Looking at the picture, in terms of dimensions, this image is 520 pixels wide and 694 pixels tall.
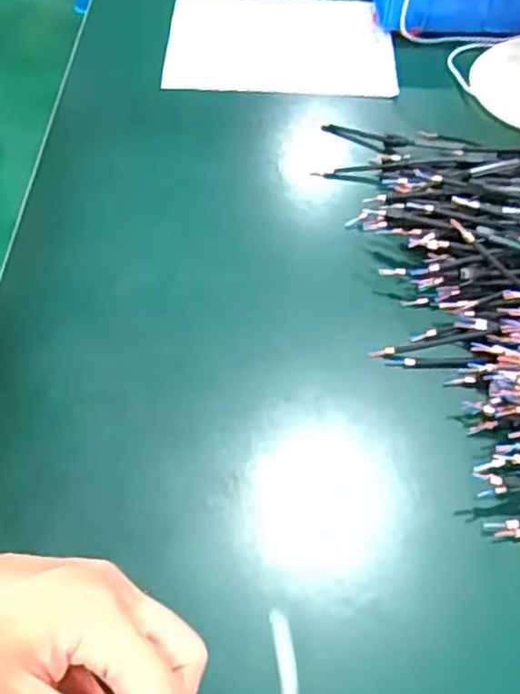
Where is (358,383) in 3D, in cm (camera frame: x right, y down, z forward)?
(9.0, 3.3, 67.8)

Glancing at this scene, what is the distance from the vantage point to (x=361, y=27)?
969mm

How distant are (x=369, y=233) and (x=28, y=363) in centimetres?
36.8

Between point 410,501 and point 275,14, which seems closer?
point 410,501

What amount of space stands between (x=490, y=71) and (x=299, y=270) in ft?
1.226

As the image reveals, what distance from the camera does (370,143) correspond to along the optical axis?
2.715 feet

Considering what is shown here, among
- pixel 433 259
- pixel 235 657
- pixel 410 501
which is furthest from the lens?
pixel 433 259

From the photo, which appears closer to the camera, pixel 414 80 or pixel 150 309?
pixel 150 309

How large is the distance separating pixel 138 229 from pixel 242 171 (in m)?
0.139

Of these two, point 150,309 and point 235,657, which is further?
point 150,309

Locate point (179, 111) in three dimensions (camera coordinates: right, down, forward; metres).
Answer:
(-0.099, -0.291, 0.868)

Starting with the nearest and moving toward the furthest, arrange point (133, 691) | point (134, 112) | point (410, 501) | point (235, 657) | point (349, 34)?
point (133, 691) → point (235, 657) → point (410, 501) → point (134, 112) → point (349, 34)

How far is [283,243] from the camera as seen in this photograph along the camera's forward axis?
0.765 m

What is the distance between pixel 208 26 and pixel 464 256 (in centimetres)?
55.3

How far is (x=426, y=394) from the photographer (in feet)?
2.176

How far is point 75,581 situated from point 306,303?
0.468 meters

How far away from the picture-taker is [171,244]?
0.766 m

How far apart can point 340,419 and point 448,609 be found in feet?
0.568

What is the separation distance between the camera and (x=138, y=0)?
0.995m

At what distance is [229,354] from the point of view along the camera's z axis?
0.695 metres

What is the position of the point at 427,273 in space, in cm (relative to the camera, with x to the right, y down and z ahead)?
(16.0, -7.1, 70.9)

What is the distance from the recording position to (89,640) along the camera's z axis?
28.1 centimetres

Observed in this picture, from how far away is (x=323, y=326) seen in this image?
2.332 feet
